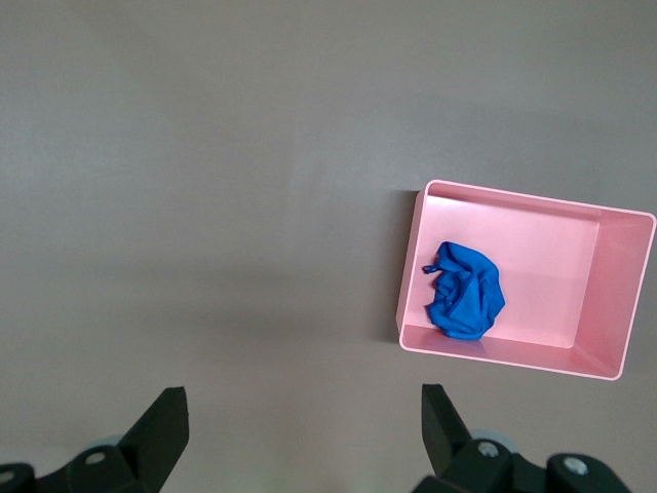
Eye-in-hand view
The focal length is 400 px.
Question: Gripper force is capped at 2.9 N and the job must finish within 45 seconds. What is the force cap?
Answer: The gripper force is capped at 2.9 N.

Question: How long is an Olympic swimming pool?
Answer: 50 metres

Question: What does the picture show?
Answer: A crumpled blue cloth lies in a pink rectangular bin on a plain grey surface, with two black gripper fingers at the bottom edge.

Question: Work out how far the blue wad near [466, 291] is from the camera's viewpoint.
Answer: The z-distance from the camera to the blue wad near [466, 291] is 612mm.

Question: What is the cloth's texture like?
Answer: It is crumpled, with many folds and wrinkles.

Question: What's the distance from my viewpoint to the surface at [539, 194]?
Answer: Along the camera's viewing axis, the surface at [539, 194] is 640mm out.

Question: Could you work out the distance between the pink bin near [615, 308] and the blue wad near [466, 291]?
Answer: The pink bin near [615, 308] and the blue wad near [466, 291] are 216mm apart.

Question: How far away from the viewer does the pink bin near [615, 308] sit?
Answer: In camera coordinates, the pink bin near [615, 308] has a depth of 584mm.

